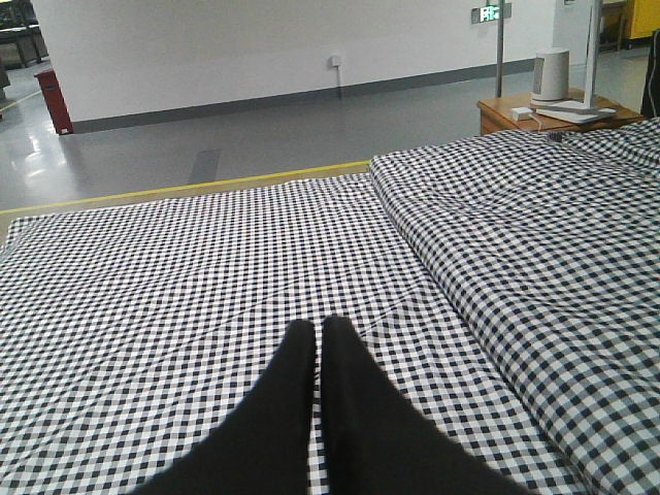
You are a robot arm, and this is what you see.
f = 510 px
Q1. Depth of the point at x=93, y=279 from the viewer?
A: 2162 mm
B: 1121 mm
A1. B

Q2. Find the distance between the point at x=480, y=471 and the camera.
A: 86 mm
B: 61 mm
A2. B

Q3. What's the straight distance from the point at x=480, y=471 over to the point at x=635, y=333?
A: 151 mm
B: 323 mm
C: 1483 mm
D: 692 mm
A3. D

